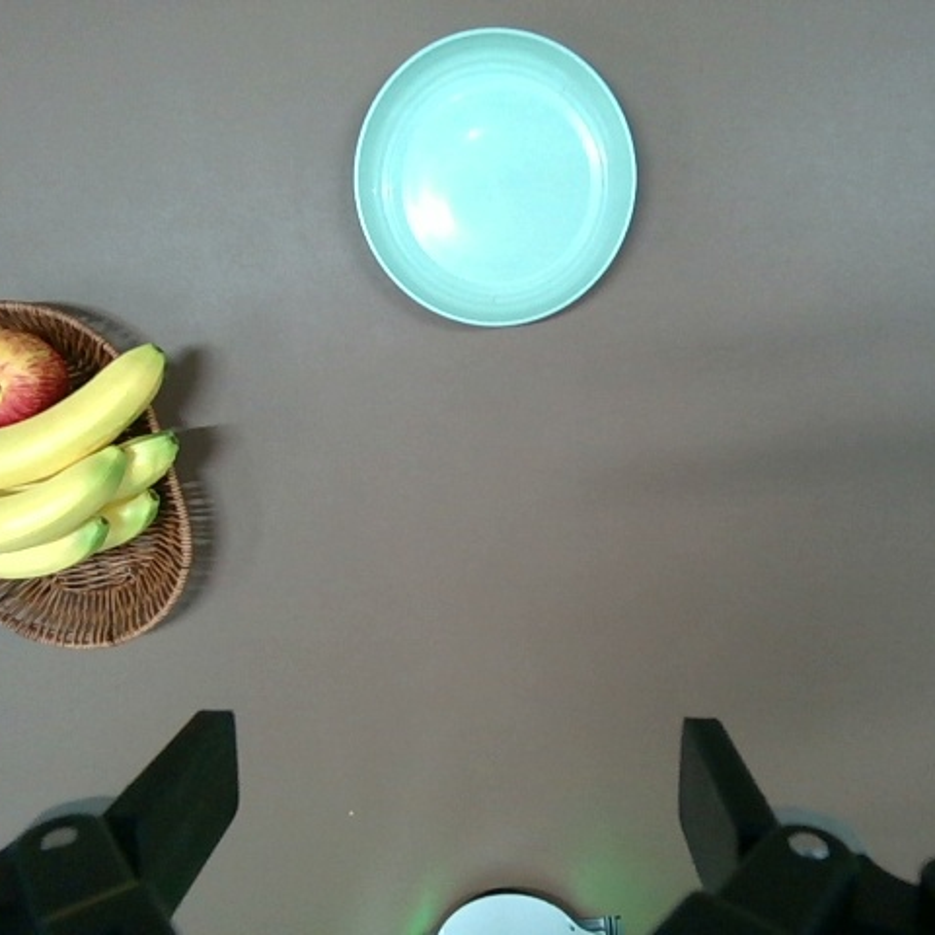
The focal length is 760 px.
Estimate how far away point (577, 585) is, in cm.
62.8
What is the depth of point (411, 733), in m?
0.66
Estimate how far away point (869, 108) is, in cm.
53.7
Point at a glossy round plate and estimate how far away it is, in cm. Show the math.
Position in the image: (493, 164)
Edges: (393, 75), (597, 279)
Span in the image = sqrt((597 - 393)^2 + (279 - 75)^2) = 288 px
Physical span: about 19.9 cm
Depth = focal length * physical span / span in the image = 760 * 19.9 / 288 = 52.5 cm
